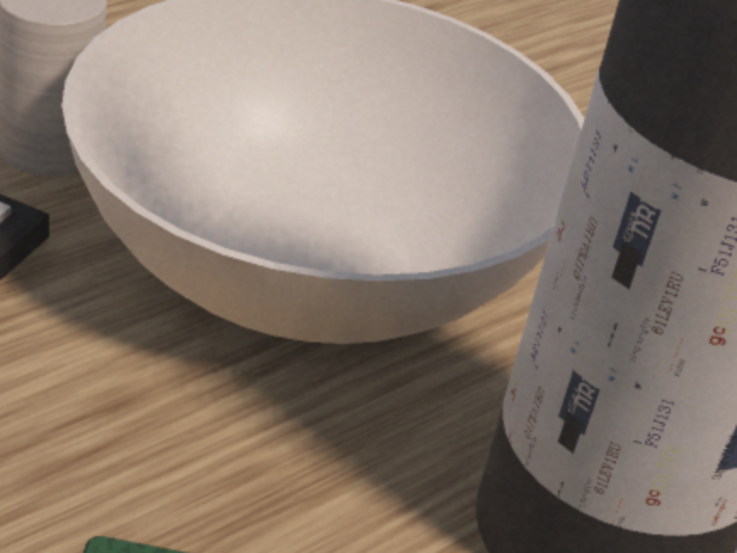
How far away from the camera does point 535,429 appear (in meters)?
0.394

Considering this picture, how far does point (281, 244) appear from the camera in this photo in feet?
1.721

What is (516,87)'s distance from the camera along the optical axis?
538 millimetres

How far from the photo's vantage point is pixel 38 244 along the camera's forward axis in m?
0.505

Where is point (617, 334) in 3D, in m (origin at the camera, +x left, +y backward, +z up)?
(-0.060, -0.359, -0.014)

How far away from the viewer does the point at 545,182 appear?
51.5 cm

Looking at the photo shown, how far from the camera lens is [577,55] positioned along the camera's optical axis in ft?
2.216

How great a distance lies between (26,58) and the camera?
0.512 meters

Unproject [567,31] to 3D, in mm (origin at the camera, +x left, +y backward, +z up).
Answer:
(-92, -692, 114)

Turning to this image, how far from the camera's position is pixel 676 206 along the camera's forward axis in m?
0.333
